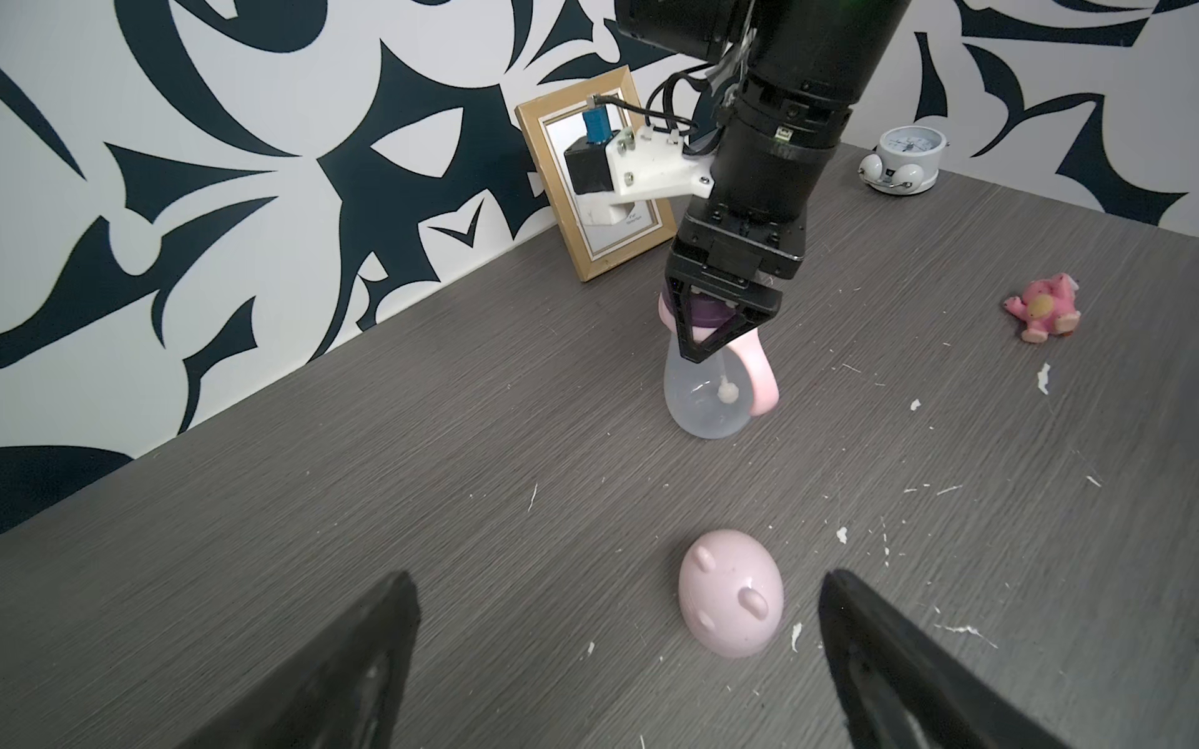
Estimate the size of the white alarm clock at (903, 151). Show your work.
Actual size ≈ 10.2 cm
Opposite edges: (891, 194), (912, 125)
Size in pixels = √((912 − 891)² + (194 − 125)²) = 72 px
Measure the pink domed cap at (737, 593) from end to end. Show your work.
Actual size ≈ 6.4 cm
Opposite edges: (678, 593), (784, 593)
Size in pixels = 784 − 678 = 106 px
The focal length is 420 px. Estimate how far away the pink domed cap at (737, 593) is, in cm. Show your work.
Depth = focal length × actual size / size in pixels = 420 × 6.4 / 106 = 25.4 cm
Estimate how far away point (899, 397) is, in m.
0.367
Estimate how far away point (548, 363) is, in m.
0.454
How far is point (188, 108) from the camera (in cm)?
37.7
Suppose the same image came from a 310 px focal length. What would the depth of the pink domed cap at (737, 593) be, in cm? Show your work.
Depth = focal length × actual size / size in pixels = 310 × 6.4 / 106 = 18.7 cm
